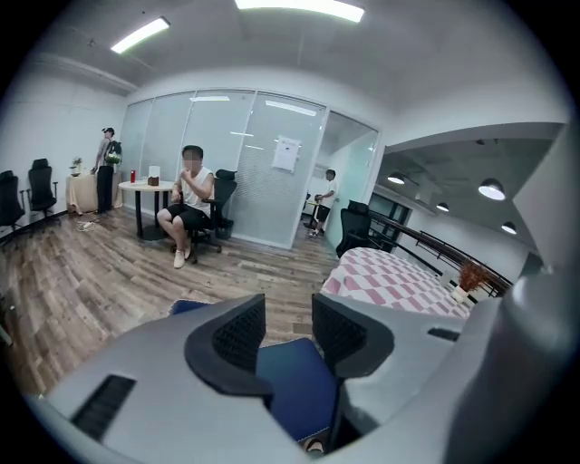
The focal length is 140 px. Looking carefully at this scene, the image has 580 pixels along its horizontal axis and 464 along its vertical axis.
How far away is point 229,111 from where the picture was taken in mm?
1604

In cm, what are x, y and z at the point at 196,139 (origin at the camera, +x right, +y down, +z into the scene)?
(-148.3, -144.9, 170.5)

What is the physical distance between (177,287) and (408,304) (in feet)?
5.41

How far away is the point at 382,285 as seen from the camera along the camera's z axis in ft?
1.68

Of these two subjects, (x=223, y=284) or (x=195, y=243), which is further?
(x=195, y=243)

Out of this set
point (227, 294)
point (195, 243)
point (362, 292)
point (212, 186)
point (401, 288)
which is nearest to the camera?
point (362, 292)

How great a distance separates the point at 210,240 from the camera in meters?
1.88

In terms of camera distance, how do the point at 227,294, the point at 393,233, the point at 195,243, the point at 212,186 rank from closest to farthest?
the point at 227,294 → the point at 212,186 → the point at 195,243 → the point at 393,233

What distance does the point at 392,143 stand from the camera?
5.467 ft

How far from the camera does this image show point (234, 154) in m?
1.83

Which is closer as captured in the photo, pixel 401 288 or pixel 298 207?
pixel 401 288

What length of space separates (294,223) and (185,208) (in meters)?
1.54

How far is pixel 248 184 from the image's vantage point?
6.542ft

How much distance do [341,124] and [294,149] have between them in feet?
3.63

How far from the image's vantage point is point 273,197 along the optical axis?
206.7 cm

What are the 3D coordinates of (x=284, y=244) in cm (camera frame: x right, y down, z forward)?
(-8.6, 25.1, 233.2)

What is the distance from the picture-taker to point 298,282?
1579mm

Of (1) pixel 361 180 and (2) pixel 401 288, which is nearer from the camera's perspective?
(2) pixel 401 288

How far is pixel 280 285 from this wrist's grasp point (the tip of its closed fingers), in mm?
1473

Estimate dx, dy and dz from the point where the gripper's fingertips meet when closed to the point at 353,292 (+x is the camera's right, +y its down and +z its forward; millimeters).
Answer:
(228, 175, 337)

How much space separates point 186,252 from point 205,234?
0.39 metres

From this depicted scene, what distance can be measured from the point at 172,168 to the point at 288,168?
6.576 ft

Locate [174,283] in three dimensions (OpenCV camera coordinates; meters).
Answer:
(-1.100, 0.516, 1.041)

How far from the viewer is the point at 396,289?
499 millimetres

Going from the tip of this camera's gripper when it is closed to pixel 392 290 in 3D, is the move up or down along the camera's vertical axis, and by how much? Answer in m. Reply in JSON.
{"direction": "down", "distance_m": 0.216}

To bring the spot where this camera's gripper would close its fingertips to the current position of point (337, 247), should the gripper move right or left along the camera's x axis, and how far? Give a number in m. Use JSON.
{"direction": "right", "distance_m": 0.607}

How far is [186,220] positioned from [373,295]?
5.156 ft
